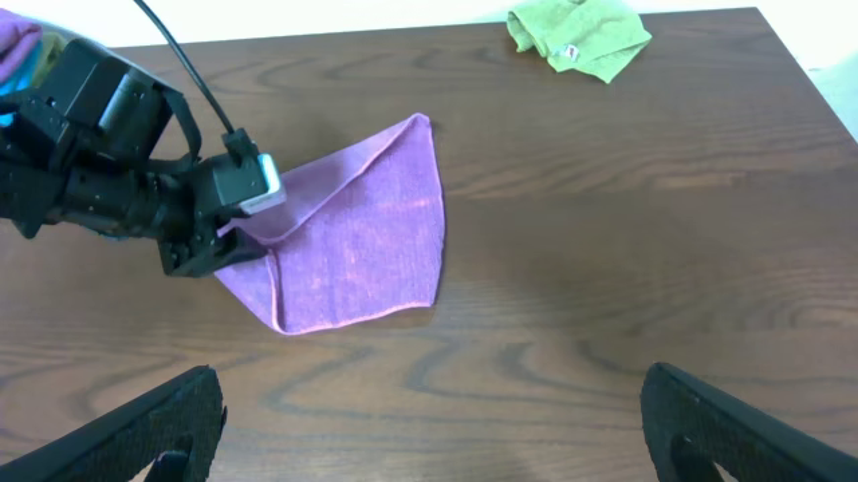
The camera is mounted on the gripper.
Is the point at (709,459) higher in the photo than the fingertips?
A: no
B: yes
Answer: A
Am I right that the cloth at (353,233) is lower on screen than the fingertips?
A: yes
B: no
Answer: B
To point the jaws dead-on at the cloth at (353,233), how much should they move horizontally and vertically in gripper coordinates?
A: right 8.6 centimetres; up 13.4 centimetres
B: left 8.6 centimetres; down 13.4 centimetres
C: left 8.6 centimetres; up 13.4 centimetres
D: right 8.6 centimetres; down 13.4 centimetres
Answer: B
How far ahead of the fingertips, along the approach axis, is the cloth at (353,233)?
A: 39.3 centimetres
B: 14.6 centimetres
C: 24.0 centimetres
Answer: A
